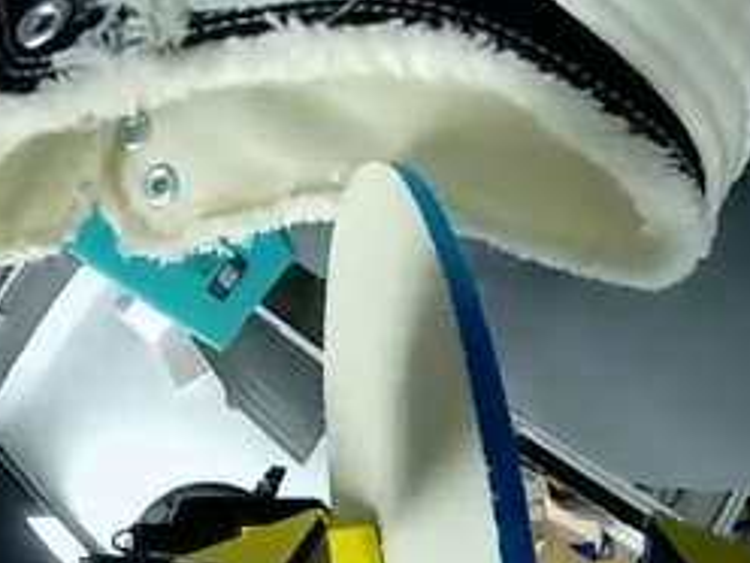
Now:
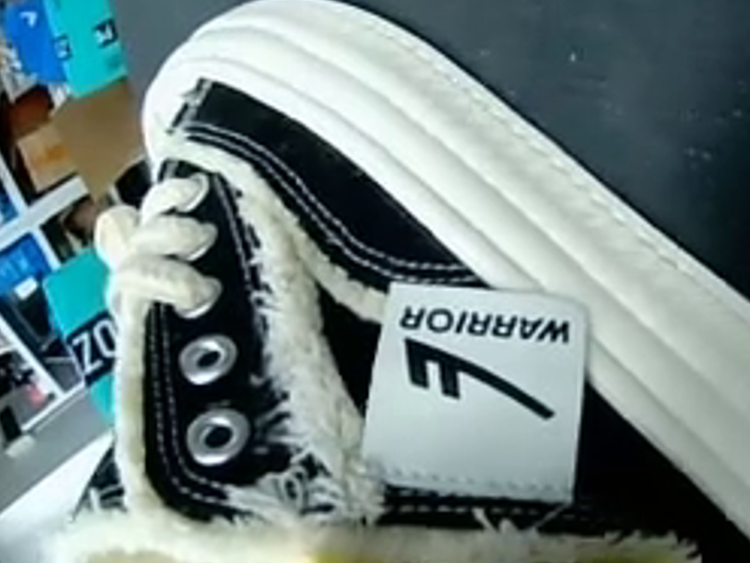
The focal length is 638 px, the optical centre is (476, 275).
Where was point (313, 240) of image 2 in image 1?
out of view
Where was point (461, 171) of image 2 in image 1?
out of view
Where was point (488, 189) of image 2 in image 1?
out of view
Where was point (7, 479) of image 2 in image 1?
out of view
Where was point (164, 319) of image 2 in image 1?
out of view
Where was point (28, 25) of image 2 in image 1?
out of view
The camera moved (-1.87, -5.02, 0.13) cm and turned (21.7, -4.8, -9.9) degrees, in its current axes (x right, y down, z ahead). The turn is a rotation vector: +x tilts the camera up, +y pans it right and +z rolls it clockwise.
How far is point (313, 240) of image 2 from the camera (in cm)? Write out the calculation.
Same point in image 1: out of view, so can't triangulate
Depth: about 12.5 cm
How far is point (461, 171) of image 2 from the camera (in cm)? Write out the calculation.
Same point in image 1: out of view, so can't triangulate
Depth: about 12.3 cm
